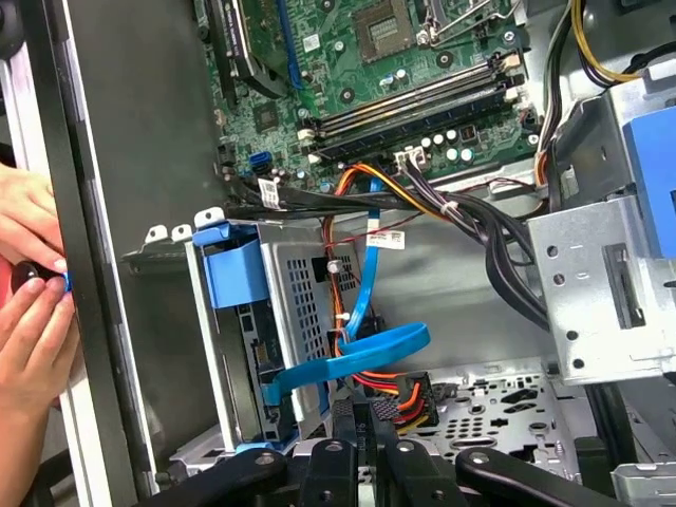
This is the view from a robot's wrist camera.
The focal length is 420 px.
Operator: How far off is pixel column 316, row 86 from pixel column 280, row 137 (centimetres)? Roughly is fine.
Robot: Roughly 5 cm.
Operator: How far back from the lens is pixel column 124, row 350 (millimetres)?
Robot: Roughly 212 mm.
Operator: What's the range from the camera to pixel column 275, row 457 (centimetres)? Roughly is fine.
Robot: Roughly 11 cm.
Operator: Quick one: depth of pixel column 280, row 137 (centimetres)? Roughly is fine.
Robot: Roughly 34 cm.
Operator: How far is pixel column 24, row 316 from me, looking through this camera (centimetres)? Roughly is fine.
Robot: Roughly 39 cm.
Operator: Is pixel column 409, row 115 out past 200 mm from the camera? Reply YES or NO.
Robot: YES.
